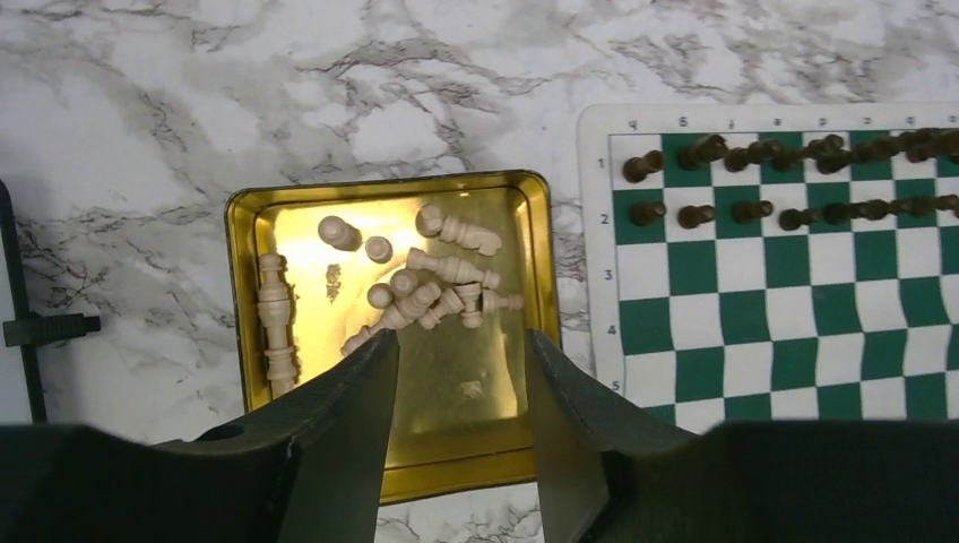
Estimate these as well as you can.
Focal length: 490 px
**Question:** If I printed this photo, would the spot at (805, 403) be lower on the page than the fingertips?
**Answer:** yep

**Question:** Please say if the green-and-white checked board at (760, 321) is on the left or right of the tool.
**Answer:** right

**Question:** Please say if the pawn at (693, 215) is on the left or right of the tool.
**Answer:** right

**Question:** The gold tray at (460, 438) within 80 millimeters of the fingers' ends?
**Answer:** nope

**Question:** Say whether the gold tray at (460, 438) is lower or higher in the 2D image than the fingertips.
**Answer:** lower

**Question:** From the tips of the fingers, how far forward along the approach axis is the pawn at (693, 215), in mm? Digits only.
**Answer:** 155

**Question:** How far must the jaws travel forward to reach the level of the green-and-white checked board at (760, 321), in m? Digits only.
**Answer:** 0.113

